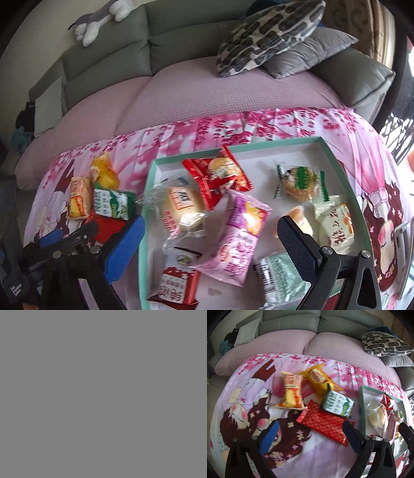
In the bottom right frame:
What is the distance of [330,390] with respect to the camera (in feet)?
0.49

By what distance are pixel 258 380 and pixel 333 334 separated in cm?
70.7

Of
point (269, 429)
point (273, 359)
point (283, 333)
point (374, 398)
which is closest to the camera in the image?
point (269, 429)

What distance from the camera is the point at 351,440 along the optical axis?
76mm

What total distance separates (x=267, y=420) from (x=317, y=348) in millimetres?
379

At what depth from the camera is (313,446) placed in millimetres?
143

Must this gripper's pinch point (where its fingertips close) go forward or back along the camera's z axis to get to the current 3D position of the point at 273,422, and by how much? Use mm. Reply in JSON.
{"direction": "back", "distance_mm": 33}

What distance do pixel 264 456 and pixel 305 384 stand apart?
0.700 ft

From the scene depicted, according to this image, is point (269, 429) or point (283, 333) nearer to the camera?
point (269, 429)

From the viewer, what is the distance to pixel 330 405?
0.15 m

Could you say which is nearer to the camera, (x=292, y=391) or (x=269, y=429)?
(x=269, y=429)

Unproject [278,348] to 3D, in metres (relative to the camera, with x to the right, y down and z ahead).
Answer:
(-0.177, -0.287, 0.354)

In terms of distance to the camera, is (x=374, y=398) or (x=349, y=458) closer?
(x=349, y=458)

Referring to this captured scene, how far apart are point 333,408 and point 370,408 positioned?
96 millimetres

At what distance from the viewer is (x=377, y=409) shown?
13.2 cm

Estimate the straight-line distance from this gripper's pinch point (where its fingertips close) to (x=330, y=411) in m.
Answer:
0.05

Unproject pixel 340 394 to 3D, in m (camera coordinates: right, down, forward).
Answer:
(0.061, -0.008, 0.149)

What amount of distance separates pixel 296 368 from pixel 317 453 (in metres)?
0.24

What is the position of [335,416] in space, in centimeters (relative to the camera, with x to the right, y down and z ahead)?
(5.6, 3.9, 16.4)

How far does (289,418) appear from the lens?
0.558 ft

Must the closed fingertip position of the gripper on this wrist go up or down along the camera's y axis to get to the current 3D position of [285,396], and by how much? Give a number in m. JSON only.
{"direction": "up", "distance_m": 0.039}

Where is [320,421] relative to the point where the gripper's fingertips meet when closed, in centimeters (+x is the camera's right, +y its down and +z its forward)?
(2.1, 1.1, 2.8)

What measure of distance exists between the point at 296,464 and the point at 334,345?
20.35 inches

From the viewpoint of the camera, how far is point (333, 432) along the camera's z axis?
0.484 feet

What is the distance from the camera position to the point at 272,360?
0.862 feet

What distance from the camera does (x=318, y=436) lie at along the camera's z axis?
15.3 centimetres

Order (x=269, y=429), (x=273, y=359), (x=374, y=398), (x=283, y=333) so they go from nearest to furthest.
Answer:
(x=269, y=429) → (x=374, y=398) → (x=273, y=359) → (x=283, y=333)
